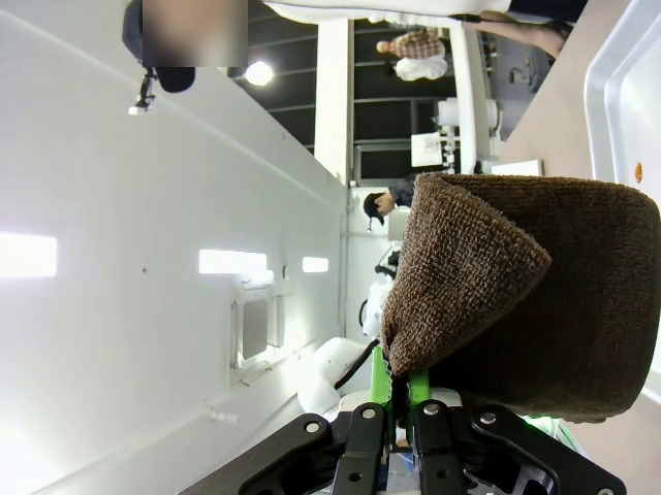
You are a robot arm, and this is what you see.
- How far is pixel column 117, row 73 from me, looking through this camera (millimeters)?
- 1642 millimeters.
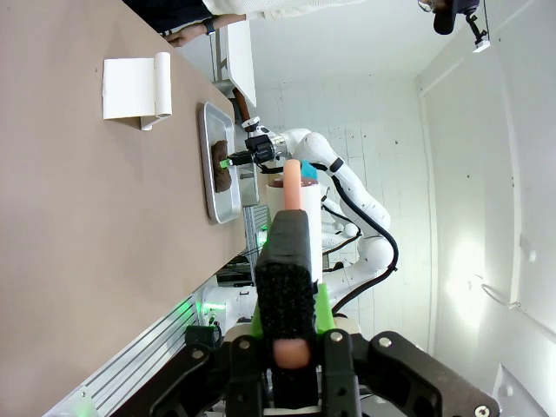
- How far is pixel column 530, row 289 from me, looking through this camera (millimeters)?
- 1754 millimeters.
